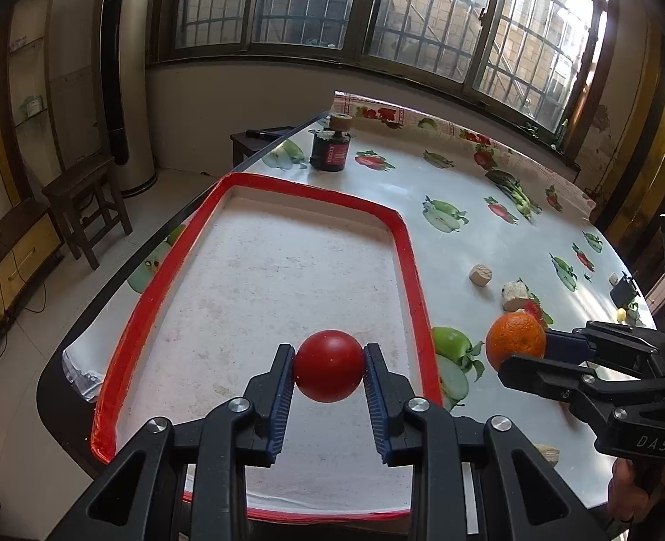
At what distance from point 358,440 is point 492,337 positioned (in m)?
0.107

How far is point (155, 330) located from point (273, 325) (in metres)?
0.092

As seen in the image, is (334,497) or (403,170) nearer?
(334,497)

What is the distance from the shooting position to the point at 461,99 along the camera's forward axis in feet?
3.589

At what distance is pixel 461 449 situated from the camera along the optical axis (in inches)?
2.49

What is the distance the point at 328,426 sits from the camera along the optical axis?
161 mm

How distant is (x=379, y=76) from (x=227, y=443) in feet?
4.994

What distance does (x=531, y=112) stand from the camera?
1136mm

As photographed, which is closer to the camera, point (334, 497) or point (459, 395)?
point (334, 497)

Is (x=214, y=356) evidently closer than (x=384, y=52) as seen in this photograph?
Yes

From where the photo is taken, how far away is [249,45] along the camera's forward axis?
3.940 feet

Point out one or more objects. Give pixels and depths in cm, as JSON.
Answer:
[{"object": "red tomato", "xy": [328, 366], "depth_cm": 10.6}, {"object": "dark jar", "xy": [330, 149], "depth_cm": 40.2}, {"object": "red-rimmed tray", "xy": [405, 237], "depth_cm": 29.5}]

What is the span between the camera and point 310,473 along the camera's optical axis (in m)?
0.136

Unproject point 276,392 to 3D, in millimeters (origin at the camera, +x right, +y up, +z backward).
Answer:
(-19, -41, -87)

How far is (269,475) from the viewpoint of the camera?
130 millimetres

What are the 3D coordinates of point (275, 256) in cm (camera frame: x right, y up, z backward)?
(-5.4, 1.4, -25.8)

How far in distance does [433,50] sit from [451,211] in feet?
4.546

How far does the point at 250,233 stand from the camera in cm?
27.2
